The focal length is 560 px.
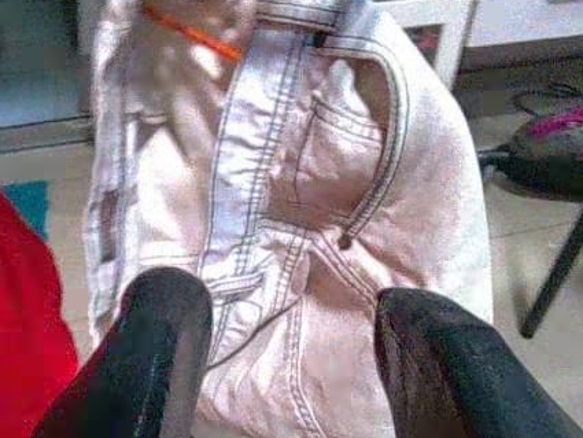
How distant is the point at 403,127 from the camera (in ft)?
0.905

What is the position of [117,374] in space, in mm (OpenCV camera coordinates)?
(-21, 19, 65)

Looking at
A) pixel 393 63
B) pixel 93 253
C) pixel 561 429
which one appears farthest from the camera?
pixel 93 253

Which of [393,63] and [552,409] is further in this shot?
[393,63]

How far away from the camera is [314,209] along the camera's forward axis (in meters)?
0.323

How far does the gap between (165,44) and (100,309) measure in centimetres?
19.3

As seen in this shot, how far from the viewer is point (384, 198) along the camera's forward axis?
29.9 cm

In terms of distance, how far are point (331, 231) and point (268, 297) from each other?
0.217ft

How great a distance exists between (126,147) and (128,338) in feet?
1.072

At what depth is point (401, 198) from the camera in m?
0.296

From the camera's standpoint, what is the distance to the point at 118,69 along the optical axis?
0.355 m

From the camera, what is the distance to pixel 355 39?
0.917ft

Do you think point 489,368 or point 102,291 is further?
point 102,291

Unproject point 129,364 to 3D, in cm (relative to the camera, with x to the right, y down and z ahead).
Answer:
(-2.0, 1.8, 6.6)

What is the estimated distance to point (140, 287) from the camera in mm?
90

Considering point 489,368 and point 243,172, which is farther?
point 243,172

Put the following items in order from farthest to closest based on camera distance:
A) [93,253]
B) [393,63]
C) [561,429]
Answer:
1. [93,253]
2. [393,63]
3. [561,429]

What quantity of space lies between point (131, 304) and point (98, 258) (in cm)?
33.1

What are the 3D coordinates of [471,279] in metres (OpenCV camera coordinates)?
(0.095, 0.033, 0.301)

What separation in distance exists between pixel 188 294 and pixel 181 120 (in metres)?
0.292

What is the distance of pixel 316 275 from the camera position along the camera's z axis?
0.342m

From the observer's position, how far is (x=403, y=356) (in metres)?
0.088

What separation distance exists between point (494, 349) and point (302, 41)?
24.3 cm
